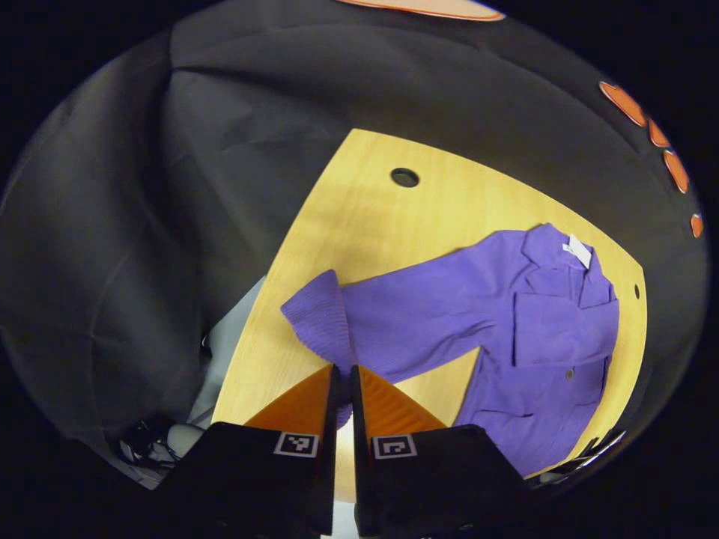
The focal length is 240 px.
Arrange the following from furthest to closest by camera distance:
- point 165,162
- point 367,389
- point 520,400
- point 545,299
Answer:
point 165,162 → point 545,299 → point 520,400 → point 367,389

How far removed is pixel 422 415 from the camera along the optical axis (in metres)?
0.087

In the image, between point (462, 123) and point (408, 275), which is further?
point (462, 123)

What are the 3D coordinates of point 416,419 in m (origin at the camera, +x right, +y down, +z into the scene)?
(0.026, 0.074, 0.083)

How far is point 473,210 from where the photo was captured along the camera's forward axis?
37.8cm

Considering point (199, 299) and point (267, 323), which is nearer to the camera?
point (267, 323)

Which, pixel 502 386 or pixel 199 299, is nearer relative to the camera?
pixel 502 386

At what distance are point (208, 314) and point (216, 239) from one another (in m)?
0.445

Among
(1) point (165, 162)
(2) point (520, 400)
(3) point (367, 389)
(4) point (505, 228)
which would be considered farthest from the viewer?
(1) point (165, 162)

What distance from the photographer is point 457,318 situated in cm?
28.0

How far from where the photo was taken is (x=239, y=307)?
1138mm

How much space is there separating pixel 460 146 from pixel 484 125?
0.288ft

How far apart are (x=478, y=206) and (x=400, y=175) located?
156 millimetres

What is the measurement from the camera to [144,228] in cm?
43.0

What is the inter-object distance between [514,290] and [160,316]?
888mm

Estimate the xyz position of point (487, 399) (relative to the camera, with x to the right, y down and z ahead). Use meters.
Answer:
(0.170, 0.189, 0.235)

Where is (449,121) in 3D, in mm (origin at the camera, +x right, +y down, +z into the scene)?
(199, -360, 396)

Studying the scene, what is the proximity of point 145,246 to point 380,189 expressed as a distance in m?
0.610

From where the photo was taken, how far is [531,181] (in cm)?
43.0

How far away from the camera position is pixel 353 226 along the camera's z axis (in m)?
0.331

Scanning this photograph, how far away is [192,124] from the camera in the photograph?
452mm

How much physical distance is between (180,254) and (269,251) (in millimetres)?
455

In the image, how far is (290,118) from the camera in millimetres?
508
